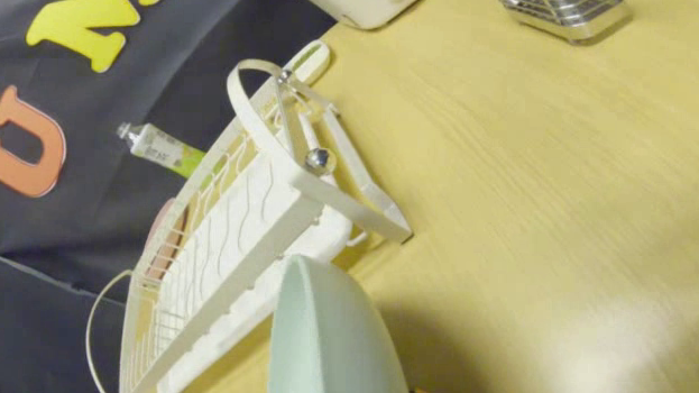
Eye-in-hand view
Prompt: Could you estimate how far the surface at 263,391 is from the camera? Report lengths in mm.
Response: 236 millimeters

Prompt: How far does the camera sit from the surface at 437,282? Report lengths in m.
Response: 0.187 meters

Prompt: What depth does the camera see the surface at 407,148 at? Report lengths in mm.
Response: 275 millimeters

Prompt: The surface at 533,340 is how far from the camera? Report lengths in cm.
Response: 13.1 centimeters

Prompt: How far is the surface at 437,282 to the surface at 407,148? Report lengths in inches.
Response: 5.1 inches

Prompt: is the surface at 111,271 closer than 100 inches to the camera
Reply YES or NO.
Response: YES

